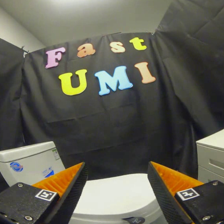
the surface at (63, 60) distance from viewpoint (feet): 5
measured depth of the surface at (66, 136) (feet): 4
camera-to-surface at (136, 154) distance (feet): 4
